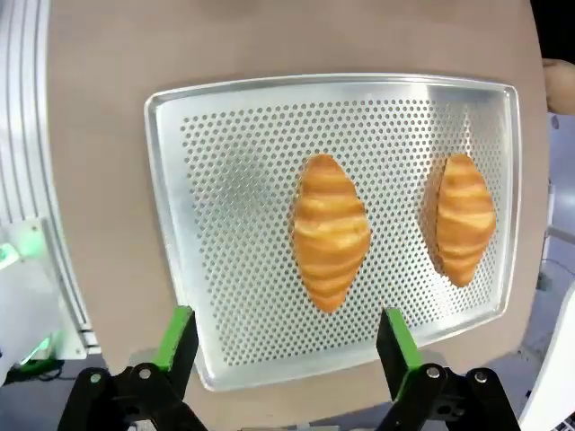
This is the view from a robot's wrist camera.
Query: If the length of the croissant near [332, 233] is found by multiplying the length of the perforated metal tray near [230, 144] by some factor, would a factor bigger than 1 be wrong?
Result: yes
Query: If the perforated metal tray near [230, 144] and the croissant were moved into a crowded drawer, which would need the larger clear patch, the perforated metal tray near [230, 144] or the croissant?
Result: the perforated metal tray
